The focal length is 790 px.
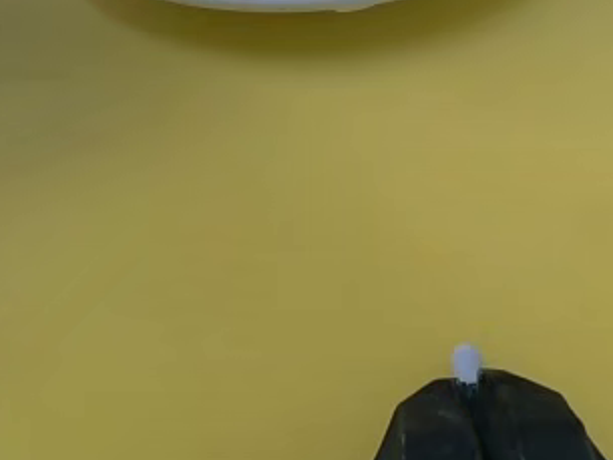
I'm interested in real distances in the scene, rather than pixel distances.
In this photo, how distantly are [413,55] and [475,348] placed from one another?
7.7 centimetres

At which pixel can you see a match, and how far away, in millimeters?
(463, 360), 110 millimeters

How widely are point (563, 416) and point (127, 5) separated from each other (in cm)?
14.5

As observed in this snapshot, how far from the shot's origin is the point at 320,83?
0.164 meters

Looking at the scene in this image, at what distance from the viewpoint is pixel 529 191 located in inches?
5.34

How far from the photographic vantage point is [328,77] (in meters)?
0.165

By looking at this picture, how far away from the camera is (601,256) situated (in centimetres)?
12.3

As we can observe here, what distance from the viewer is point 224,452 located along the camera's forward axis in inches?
4.19

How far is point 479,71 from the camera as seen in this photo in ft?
0.533

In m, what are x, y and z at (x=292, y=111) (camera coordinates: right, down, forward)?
(-0.002, -0.023, 0.158)

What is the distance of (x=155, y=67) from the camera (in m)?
0.171

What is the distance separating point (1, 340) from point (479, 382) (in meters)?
0.073

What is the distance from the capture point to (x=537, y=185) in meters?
0.137

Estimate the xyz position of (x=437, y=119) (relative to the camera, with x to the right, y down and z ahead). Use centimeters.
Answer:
(2.5, -2.1, 15.3)
